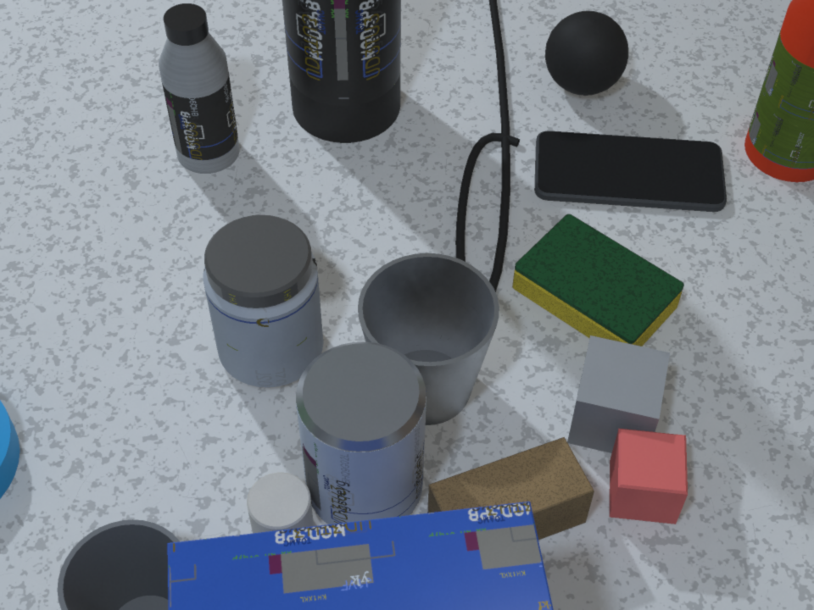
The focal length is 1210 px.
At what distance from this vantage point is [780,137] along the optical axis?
90.3 centimetres

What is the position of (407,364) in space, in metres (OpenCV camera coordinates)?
(0.000, 0.034, 0.692)

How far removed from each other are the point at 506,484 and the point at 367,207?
0.278m

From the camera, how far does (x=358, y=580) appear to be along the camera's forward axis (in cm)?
50.4

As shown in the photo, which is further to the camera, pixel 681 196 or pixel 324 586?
pixel 681 196

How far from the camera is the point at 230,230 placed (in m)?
0.762

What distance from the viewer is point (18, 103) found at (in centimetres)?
97.7

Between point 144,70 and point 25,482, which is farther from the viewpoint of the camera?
point 144,70

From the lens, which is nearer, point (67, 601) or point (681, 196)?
point (67, 601)

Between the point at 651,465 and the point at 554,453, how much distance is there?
5.9cm

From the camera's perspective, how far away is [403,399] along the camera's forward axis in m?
0.678

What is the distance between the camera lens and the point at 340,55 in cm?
88.1

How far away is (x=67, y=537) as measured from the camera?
745mm

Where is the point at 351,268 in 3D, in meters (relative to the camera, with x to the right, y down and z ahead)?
(-0.040, -0.027, 0.876)

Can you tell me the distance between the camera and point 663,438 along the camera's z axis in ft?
2.439

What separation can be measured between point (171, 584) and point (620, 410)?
33.7cm

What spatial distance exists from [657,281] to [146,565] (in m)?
0.390
